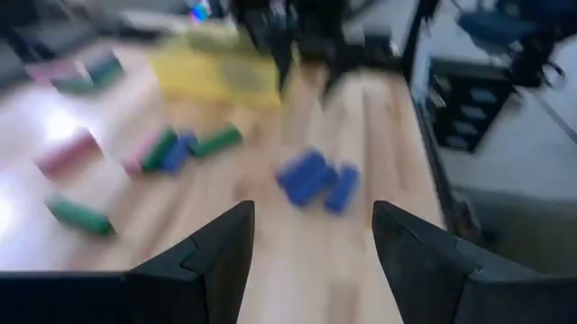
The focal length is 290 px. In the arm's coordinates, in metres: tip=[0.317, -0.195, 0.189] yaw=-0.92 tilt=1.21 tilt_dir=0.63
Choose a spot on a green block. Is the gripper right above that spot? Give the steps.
Green block: at (75, 214)
Spot straight below the gripper: below the image
Error right in the image ≈ -0.230 m
Error up in the image ≈ 0.127 m
Image right, in the arm's axes = (cos(yaw), sin(yaw)) = (cos(-0.92), sin(-0.92)) = (0.606, -0.796)
Image up, in the arm's axes = (-sin(yaw), cos(yaw)) = (0.796, 0.606)
Move = error right × image right + error up × image up = -0.230 × (0.606, -0.796) + 0.127 × (0.796, 0.606) = (-0.038, 0.260) m
New position = tip + move = (0.317, -0.195) + (-0.038, 0.260) = (0.279, 0.065) m
Distance to move = √((-0.038)² + 0.260²) = 0.263 m
Lined up (within 0.02 m)? 0.263 ≥ 0.02, so no
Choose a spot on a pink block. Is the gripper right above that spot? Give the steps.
Pink block: at (57, 161)
Spot straight below the gripper: below the image
Error right in the image ≈ -0.305 m
Error up in the image ≈ 0.216 m
Image right, in the arm's axes = (cos(yaw), sin(yaw)) = (cos(-0.92), sin(-0.92)) = (0.606, -0.796)
Image up, in the arm's axes = (-sin(yaw), cos(yaw)) = (0.796, 0.606)
Move = error right × image right + error up × image up = -0.305 × (0.606, -0.796) + 0.216 × (0.796, 0.606) = (-0.013, 0.374) m
New position = tip + move = (0.317, -0.195) + (-0.013, 0.374) = (0.304, 0.179) m
Distance to move = √((-0.013)² + 0.374²) = 0.374 m
Lined up (within 0.02 m)? 0.374 ≥ 0.02, so no
